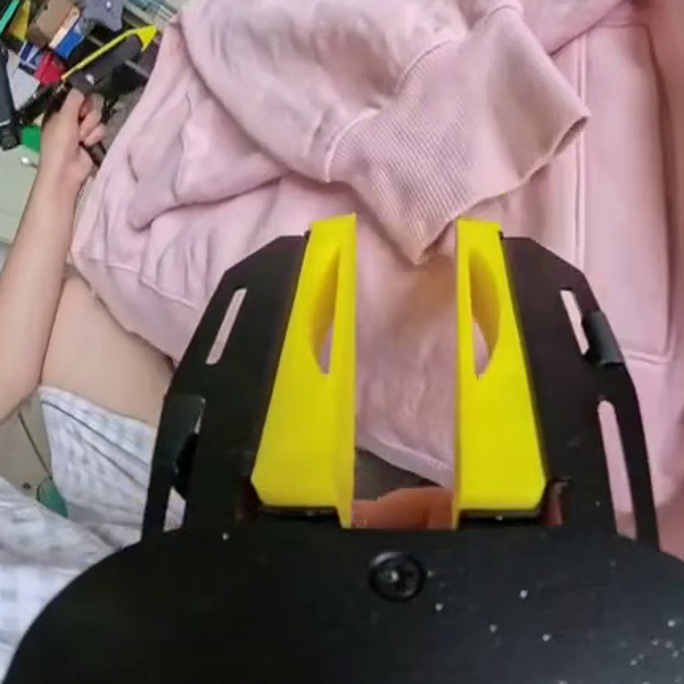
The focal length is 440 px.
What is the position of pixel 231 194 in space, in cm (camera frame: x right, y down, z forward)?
(-8.7, -10.9, 32.6)

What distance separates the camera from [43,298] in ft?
1.64

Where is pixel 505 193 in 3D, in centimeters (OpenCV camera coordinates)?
(7.8, -6.9, 19.5)

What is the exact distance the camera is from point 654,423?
0.15 meters

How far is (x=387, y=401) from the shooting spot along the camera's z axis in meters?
0.23

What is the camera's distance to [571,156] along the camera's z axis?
0.17m

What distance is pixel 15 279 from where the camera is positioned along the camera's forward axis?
1.559 ft

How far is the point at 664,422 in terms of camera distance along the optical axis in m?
0.15

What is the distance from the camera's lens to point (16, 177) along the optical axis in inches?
70.44

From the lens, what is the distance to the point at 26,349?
1.619 feet

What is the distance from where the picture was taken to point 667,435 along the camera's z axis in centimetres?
15.4
